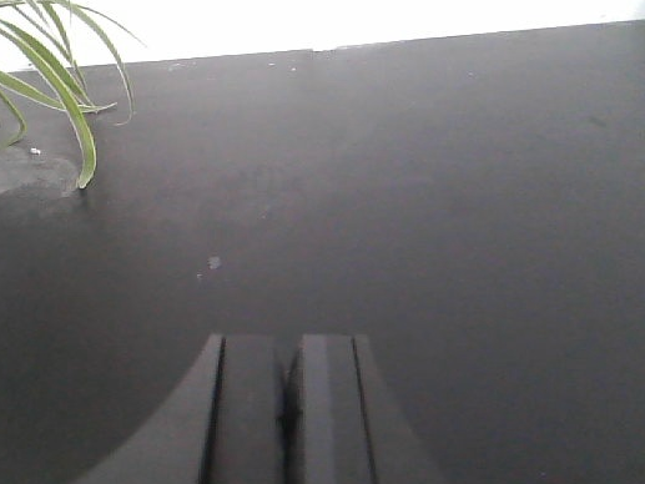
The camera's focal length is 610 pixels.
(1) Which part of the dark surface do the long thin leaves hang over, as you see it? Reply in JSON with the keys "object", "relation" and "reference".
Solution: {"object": "long thin green leaves", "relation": "hanging over", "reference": "far left part of the dark surface"}
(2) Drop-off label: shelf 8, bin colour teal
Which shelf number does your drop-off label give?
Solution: The label gives shelf 8.
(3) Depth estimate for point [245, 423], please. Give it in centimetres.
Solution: about 9.5 cm
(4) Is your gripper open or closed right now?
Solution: My gripper looks closed or very nearly closed, with its two fingers almost touching.
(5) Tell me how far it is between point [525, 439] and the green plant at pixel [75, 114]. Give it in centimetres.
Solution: about 44.1 cm
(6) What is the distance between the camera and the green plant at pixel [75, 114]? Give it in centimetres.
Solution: about 52.7 cm
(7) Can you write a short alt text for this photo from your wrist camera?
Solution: A robot gripper points across a mostly bare dark surface, with long green leaves hanging in at the upper left.
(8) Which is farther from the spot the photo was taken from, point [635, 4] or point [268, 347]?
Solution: point [635, 4]
